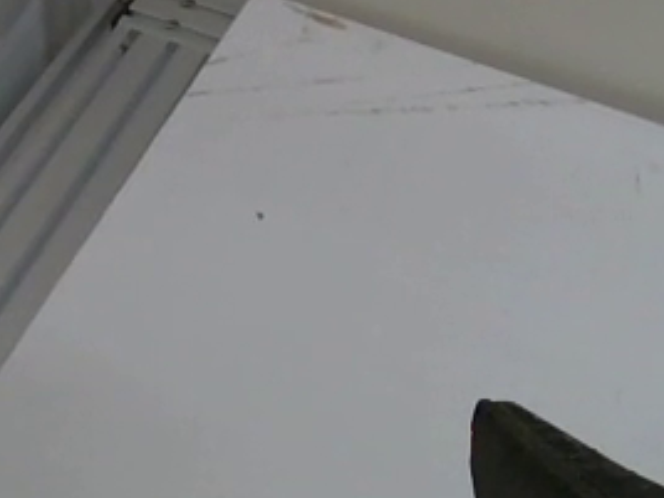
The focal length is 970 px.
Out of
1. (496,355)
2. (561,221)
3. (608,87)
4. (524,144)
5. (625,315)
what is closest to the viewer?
(496,355)

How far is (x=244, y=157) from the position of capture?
0.60 m

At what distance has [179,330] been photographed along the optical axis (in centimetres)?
51.0

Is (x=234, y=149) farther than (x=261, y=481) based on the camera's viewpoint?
Yes

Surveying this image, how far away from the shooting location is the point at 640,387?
542 mm

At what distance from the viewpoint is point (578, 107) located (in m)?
0.69

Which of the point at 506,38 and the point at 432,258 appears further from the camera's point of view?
the point at 506,38

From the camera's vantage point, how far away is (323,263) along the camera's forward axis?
1.831 ft

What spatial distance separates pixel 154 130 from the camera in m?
0.62

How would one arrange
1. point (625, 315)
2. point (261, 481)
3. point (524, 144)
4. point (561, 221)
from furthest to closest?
point (524, 144) > point (561, 221) > point (625, 315) > point (261, 481)

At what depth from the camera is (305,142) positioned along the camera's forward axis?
0.62 m

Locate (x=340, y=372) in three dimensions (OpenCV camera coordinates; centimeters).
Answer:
(0.4, 6.6, 51.2)

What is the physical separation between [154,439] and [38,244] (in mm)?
154

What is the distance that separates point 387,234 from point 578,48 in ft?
0.68

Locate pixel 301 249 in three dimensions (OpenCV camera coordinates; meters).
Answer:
(-0.019, 0.001, 0.562)

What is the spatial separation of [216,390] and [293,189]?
15.1 cm

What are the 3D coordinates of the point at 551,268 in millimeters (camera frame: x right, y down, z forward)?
(128, 13, 586)

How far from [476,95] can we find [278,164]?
158mm

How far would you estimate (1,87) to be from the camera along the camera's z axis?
717 mm

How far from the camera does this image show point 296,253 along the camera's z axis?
1.834ft

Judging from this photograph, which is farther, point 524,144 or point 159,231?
point 524,144

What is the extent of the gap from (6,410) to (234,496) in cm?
12.1

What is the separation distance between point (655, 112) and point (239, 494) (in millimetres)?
419
